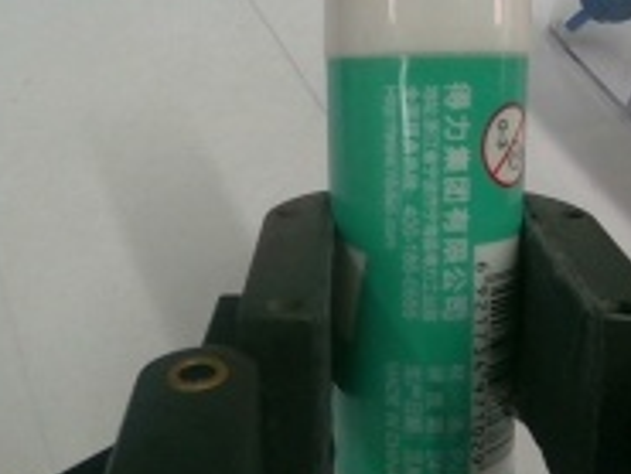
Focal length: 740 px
Next, the distance between the glue stick at (x=428, y=196) and the spot at pixel (x=322, y=63).

About 148 millimeters.

What depth would a depth sensor at the camera report for the spot at pixel (x=93, y=151)?

About 197 millimeters.

Give the depth of the glue stick at (x=428, y=196) relative to the camera.

About 78 millimeters.

Quick one: depth of the spot at pixel (x=11, y=199)?

About 188 millimeters.

How far back from the lens is the spot at pixel (x=383, y=288)?

About 82 millimeters.

